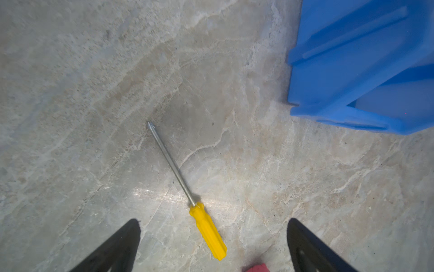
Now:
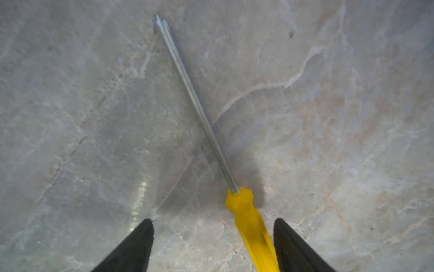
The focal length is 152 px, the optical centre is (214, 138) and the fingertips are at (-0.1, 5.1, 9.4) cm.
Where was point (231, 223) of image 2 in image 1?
[194, 226]
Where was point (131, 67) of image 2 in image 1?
[133, 145]
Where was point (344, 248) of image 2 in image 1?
[263, 230]
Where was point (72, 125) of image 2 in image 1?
[94, 179]
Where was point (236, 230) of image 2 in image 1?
[198, 230]
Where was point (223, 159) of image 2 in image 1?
[185, 186]
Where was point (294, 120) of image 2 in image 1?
[221, 161]
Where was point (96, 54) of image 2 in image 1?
[113, 140]
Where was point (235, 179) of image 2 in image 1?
[193, 197]
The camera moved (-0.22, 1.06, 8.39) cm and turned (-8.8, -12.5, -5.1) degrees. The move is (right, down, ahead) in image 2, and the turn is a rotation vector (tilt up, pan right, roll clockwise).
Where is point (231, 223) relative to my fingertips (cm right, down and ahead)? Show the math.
Match in image 1: (194, 226)
Lens distortion: small, but non-square pixels can throw off triangulation
Depth ≈ 11.0 cm
Right of the camera ≈ 1.3 cm
Down from the camera ≈ 5.7 cm
Offset = (right, down, depth) - fingertips = (1.3, 5.7, 11.0) - (-0.1, 5.1, 9.4) = (1.4, 0.6, 1.6) cm
Would the fingertips close on that exact spot? maybe
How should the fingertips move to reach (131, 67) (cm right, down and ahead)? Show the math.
Match in image 1: (133, 145)
Lens distortion: small, but non-square pixels can throw off triangulation
Depth ≈ 7.8 cm
Right of the camera ≈ -4.2 cm
Down from the camera ≈ -3.4 cm
Offset = (right, down, depth) - fingertips = (-4.2, -3.4, 7.8) - (-0.1, 5.1, 9.4) = (-4.1, -8.5, -1.6) cm
Would the fingertips close on that exact spot? no
